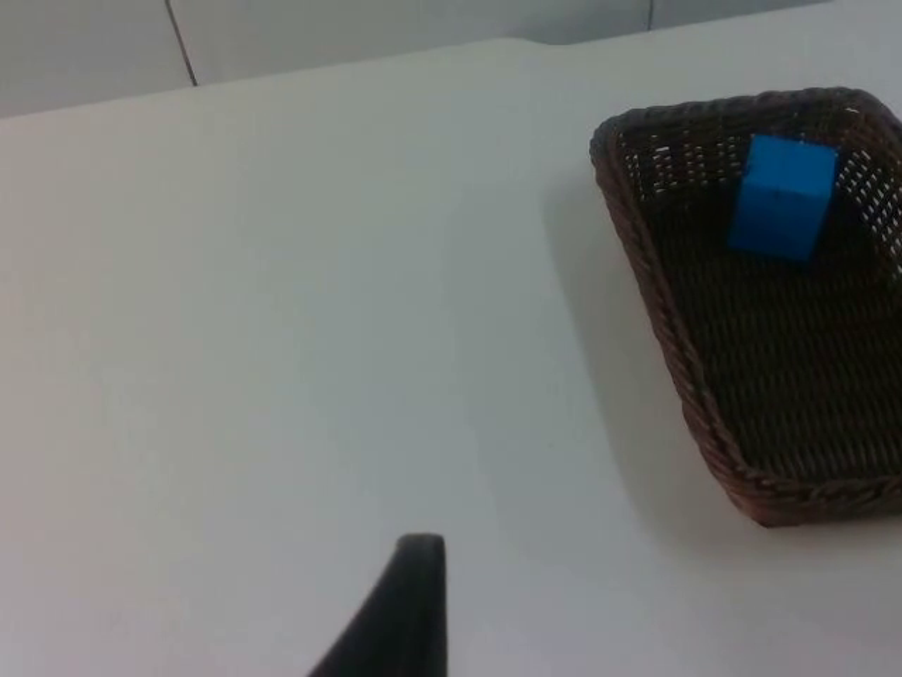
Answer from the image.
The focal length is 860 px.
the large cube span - 0.071 metres.
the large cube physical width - 0.050 metres.
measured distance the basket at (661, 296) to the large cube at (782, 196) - 0.113 metres.
